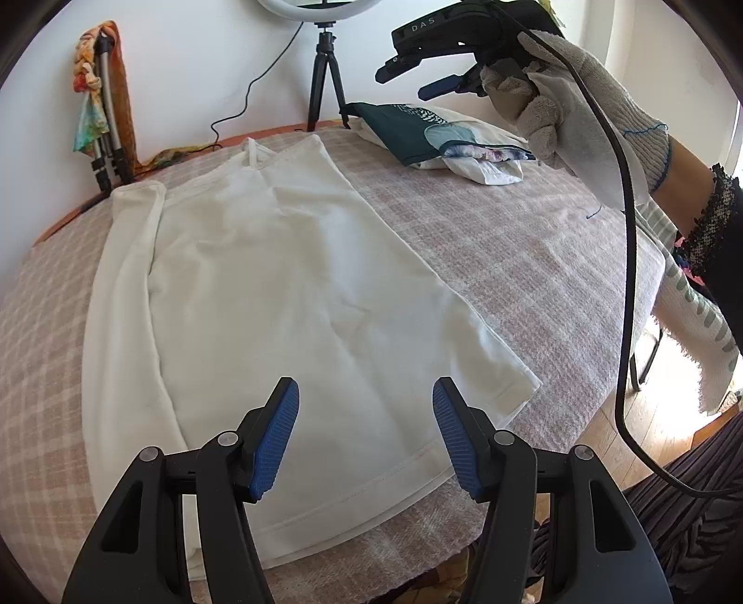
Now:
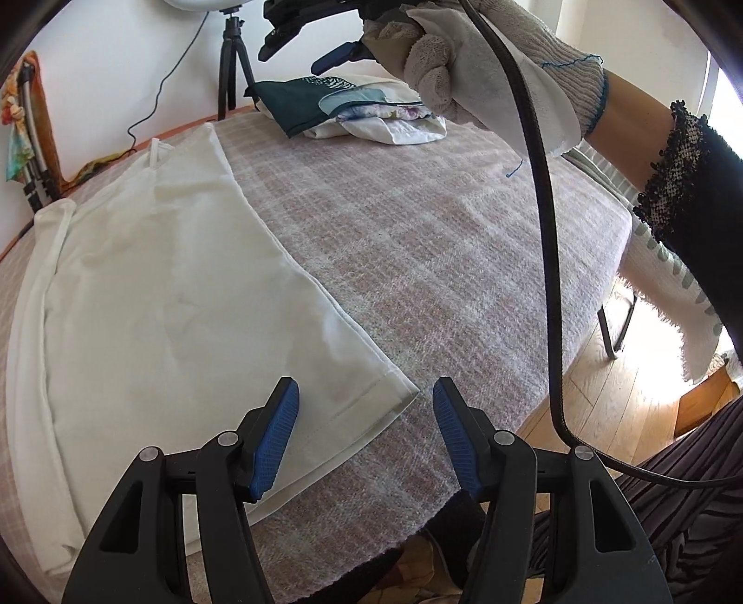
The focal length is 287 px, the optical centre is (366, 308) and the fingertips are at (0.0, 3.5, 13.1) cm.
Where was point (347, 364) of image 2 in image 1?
[499, 364]
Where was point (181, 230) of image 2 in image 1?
[326, 237]
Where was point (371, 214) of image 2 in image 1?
[485, 249]
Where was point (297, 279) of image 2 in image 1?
[454, 298]
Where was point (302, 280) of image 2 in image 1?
[458, 299]
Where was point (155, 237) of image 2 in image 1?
[290, 238]
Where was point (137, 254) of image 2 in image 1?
[273, 252]
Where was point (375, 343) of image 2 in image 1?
[511, 350]
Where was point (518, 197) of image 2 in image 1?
[582, 242]
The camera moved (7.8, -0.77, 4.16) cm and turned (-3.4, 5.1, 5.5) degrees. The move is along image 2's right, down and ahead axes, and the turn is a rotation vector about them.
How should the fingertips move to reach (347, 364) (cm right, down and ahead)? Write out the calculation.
In image 1: (499, 364)
Lens distortion: too large to triangulate
Estimated depth ≈ 13.6 cm
Right of the camera = (x − centre x) × depth ÷ focal length = (347 − 366) × 13.6 ÷ 287 = -0.9 cm
Down from the camera = (y − centre y) × depth ÷ focal length = (364 − 308) × 13.6 ÷ 287 = 2.7 cm
From the fingertips = (right, down, depth) − fingertips = (-0.9, 2.7, 13.6) − (0.0, 3.5, 13.1) = (-0.9, -0.8, 0.5) cm
Between the fingers? maybe
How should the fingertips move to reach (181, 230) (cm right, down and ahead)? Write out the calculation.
In image 1: (326, 237)
Lens distortion: too large to triangulate
Estimated depth ≈ 17.2 cm
Right of the camera ≈ -13.5 cm
Down from the camera ≈ -5.7 cm
From the fingertips = (right, down, depth) − fingertips = (-13.5, -5.7, 17.2) − (0.0, 3.5, 13.1) = (-13.5, -9.2, 4.1) cm
Between the fingers? no
